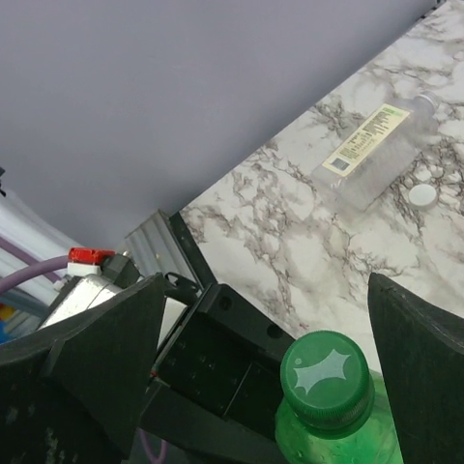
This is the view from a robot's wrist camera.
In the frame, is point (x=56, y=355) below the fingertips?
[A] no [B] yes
B
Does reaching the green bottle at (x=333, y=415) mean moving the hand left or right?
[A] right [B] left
A
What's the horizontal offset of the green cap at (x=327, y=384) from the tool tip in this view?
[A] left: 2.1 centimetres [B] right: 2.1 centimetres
B
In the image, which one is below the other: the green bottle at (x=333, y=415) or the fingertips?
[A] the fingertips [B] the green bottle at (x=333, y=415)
B
